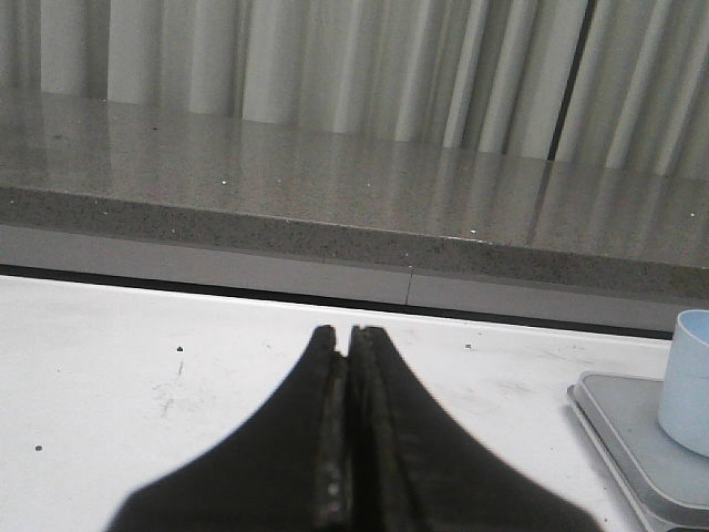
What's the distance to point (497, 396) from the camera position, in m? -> 0.482
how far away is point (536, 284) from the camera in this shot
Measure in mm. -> 604
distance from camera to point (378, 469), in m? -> 0.074
